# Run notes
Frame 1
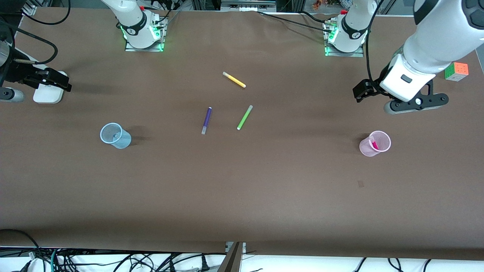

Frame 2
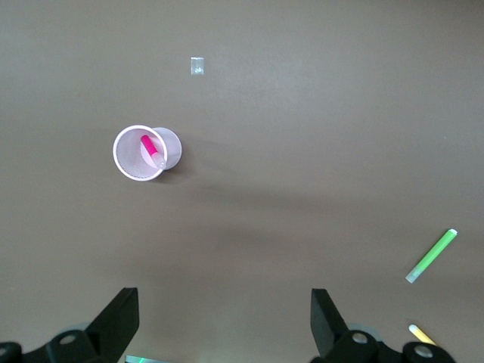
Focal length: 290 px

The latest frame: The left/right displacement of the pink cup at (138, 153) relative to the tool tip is 19 centimetres to the left.
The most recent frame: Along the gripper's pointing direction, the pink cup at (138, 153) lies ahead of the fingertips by 39 centimetres.
